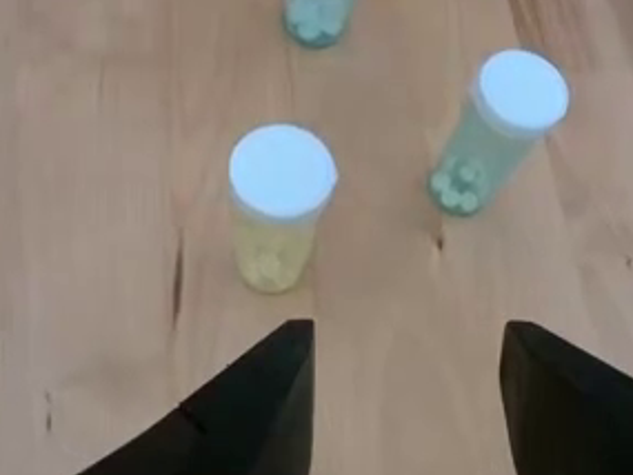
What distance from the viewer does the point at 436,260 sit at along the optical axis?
0.25 metres

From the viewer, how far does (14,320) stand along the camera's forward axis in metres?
0.22

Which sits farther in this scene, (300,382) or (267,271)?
(267,271)

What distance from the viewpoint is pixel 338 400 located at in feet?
0.74

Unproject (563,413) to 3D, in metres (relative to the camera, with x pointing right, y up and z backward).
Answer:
(0.028, -0.020, -0.079)

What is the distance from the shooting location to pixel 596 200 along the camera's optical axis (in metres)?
0.28

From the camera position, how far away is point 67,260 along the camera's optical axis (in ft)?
0.77

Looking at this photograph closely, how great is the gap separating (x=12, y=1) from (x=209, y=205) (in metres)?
0.11

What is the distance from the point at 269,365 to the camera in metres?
0.09

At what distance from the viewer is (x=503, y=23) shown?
30.9cm

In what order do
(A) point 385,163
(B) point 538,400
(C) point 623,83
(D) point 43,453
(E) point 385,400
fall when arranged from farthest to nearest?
(C) point 623,83 → (A) point 385,163 → (E) point 385,400 → (D) point 43,453 → (B) point 538,400

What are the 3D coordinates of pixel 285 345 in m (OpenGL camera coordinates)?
(-0.004, -0.015, -0.097)

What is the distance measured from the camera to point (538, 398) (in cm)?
8.6

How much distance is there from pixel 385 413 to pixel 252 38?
0.15m

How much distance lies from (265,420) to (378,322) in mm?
167

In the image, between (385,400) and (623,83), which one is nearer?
(385,400)

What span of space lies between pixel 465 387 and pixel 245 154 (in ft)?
0.36

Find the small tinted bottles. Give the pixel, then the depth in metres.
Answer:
(283,205), 0.182 metres
